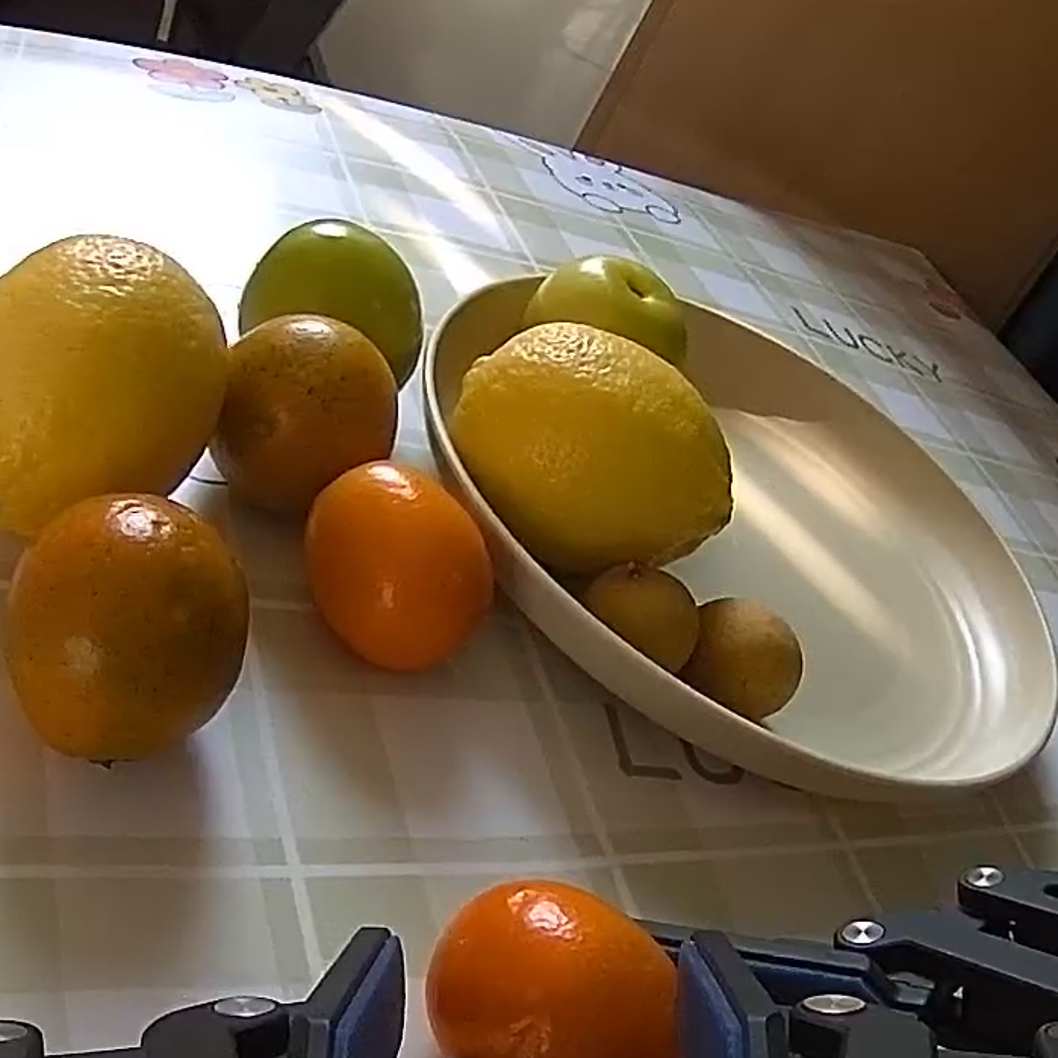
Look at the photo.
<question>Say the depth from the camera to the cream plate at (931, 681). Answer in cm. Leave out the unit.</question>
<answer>30.0</answer>
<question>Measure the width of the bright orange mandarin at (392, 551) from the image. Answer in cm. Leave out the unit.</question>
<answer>4.0</answer>
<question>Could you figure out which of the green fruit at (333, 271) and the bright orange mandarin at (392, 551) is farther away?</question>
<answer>green fruit</answer>
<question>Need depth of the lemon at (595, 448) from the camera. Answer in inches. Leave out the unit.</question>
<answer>9.0</answer>
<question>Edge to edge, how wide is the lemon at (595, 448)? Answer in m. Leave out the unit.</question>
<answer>0.050</answer>
